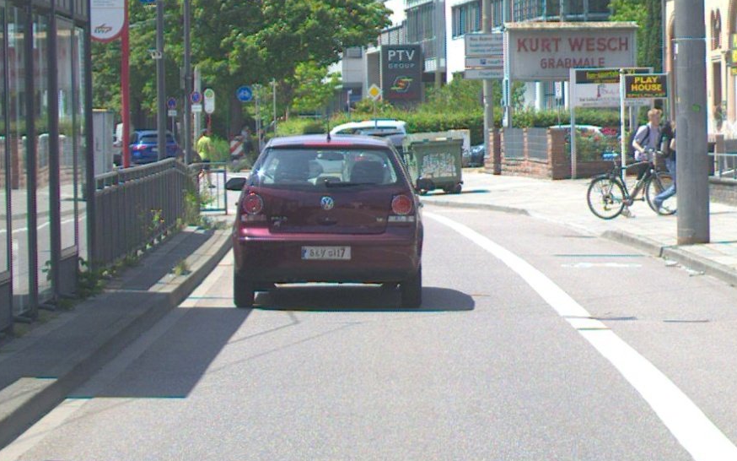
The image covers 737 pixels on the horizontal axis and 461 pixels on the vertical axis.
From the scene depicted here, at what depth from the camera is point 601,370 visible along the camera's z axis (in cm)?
1876

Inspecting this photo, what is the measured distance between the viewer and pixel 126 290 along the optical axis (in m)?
24.7

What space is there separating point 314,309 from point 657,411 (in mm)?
9302

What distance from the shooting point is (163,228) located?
30.2 m

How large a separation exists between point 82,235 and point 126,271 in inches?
60.5

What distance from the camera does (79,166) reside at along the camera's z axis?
22.0m

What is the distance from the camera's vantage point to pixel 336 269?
23553 mm

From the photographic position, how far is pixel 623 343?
20878 millimetres

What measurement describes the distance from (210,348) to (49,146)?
1812 millimetres

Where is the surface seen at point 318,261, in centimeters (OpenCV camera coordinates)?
(-40, 25, 2325)

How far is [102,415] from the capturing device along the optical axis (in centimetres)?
1582

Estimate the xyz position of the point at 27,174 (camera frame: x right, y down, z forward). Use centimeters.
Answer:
(-224, -37, 1906)

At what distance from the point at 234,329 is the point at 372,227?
1.83 m

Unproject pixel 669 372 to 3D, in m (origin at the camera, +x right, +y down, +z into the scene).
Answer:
(1.91, 0.90, 18.39)

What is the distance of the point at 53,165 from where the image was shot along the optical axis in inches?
807

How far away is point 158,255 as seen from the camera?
94.7 feet

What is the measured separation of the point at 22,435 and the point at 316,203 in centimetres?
991
